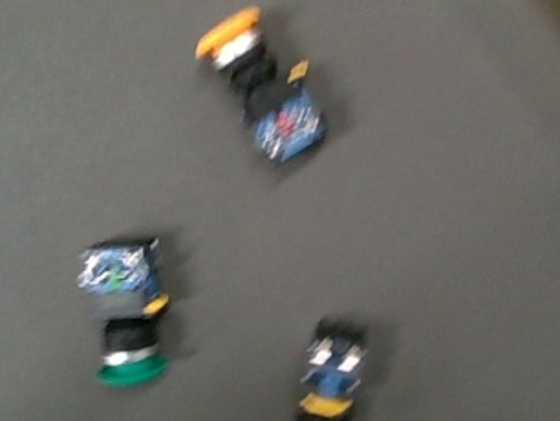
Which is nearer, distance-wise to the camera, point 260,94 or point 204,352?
point 260,94

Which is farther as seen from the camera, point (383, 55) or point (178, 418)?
point (178, 418)

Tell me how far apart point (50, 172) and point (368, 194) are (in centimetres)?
18.3

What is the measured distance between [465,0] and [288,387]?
248 millimetres

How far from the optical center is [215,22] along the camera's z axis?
1.295ft

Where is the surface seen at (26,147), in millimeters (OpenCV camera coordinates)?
(-142, -36, 421)

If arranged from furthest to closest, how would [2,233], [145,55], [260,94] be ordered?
1. [2,233]
2. [145,55]
3. [260,94]

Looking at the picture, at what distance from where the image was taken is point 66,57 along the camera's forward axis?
0.408 m

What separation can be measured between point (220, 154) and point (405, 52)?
11.9 cm

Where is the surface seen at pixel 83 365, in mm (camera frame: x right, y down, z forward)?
(-117, 93, 444)

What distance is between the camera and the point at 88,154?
41.8cm

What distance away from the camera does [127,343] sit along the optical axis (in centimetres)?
40.5

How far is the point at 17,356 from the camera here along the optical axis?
448mm

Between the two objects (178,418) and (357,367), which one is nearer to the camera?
(357,367)

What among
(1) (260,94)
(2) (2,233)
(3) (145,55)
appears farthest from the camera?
(2) (2,233)

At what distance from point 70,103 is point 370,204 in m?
0.178

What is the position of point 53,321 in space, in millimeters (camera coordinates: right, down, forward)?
(-133, 66, 441)

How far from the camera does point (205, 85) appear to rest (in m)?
0.402

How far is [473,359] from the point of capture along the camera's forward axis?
1.371ft

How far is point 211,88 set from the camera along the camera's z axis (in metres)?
0.402

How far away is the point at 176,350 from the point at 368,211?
143 millimetres

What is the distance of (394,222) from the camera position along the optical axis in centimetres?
40.6

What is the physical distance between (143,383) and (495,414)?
215mm
